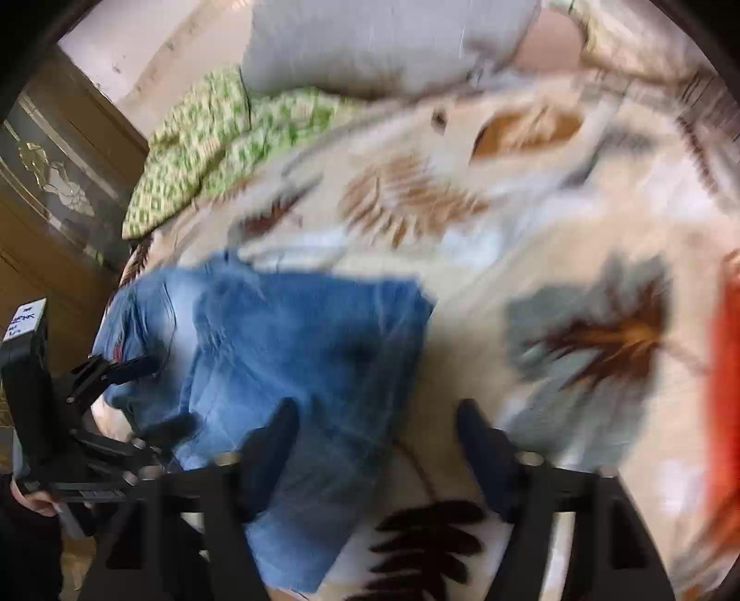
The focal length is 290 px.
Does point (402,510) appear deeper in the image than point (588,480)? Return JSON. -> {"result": true}
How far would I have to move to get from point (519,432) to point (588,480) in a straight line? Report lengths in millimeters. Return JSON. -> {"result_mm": 52}
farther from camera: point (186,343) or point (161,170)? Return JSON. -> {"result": "point (161,170)"}
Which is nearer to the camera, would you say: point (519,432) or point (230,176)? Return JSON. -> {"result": "point (519,432)"}
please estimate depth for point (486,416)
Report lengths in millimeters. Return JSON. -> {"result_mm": 120}
